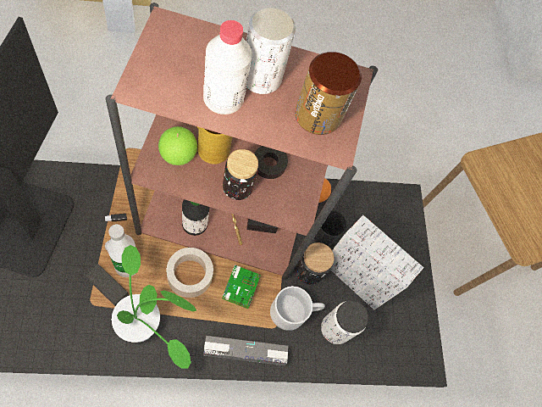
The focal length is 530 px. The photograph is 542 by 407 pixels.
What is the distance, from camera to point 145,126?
2315 millimetres

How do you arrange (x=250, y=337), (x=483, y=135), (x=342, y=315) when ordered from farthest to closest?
1. (x=483, y=135)
2. (x=250, y=337)
3. (x=342, y=315)

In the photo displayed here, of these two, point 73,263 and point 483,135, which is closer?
point 73,263

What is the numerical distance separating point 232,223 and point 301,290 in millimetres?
251

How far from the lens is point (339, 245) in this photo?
121.8cm

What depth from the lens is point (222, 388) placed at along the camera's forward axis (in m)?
1.920

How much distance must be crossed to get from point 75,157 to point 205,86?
1.604 metres

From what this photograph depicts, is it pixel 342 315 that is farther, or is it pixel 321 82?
pixel 342 315

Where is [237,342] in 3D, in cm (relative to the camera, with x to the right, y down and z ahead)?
(-7.6, 31.2, 119.0)

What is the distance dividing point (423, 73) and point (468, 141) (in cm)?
41.3

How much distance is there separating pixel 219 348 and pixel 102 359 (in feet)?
0.876

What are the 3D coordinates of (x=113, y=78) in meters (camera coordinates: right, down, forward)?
(-0.723, -0.575, 2.394)

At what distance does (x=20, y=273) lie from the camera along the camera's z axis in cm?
121.2

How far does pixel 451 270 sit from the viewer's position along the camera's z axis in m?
2.256

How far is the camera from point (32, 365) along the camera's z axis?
114.2cm

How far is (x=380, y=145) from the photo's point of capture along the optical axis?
8.068 ft

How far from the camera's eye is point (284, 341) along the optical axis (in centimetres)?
125.1
